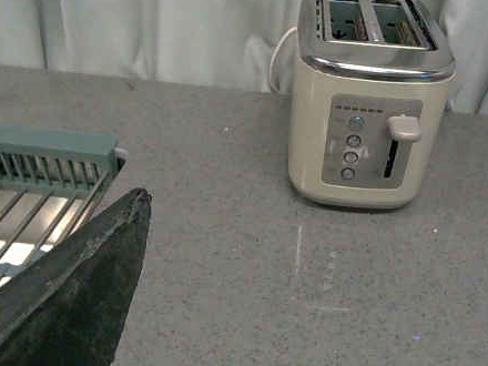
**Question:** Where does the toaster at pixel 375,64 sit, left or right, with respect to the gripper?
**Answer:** Right

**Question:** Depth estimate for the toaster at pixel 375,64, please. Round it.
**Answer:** 39 centimeters

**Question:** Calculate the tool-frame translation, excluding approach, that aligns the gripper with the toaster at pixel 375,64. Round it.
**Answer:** Right: 7 centimeters, down: 9 centimeters

